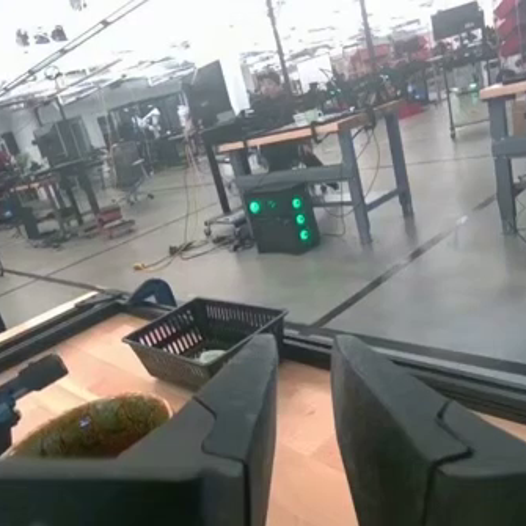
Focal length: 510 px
How far away is the mug at (x=91, y=423) from the hand's fingertips?

Distance from the claw tips to the mug at (x=91, y=423) is estimated at 22.8 cm.

